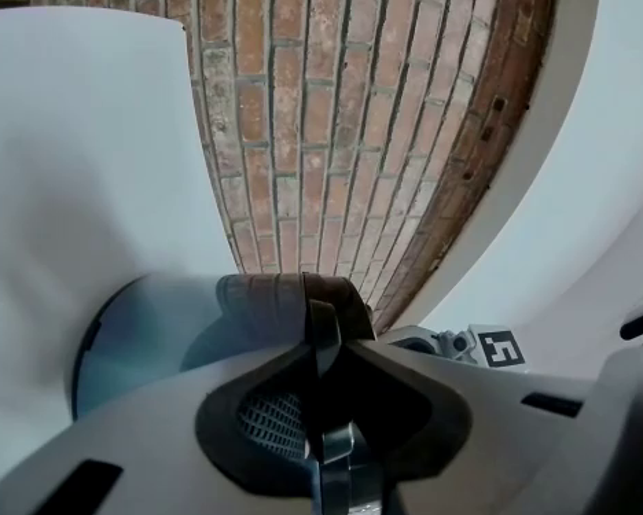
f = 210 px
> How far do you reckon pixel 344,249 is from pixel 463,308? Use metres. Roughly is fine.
It comes to 0.57 m.
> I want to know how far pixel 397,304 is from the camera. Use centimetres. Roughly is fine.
Its depth is about 94 cm.
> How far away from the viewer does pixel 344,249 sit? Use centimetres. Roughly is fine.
61 cm.
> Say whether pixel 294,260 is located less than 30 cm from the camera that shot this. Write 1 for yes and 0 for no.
0
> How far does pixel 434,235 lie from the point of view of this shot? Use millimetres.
Roughly 609 mm.
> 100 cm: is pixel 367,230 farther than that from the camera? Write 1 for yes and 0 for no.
0
